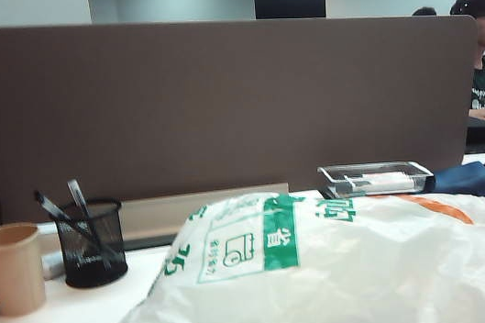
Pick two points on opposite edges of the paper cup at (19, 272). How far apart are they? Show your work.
Physical span ≈ 11.3 cm
Edge pixels: (0, 226), (35, 309)
Span in the image = √((35 − 0)² + (309 − 226)²) = 90 px
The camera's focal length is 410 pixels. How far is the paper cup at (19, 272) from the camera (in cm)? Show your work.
Depth = focal length × physical span / span in the image = 410 × 11.3 / 90 = 51.5 cm
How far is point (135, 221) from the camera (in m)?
0.74
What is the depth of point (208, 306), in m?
0.24
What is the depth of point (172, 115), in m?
0.73
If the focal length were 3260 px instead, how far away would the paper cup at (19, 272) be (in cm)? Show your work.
Depth = focal length × physical span / span in the image = 3260 × 11.3 / 90 = 409.3 cm
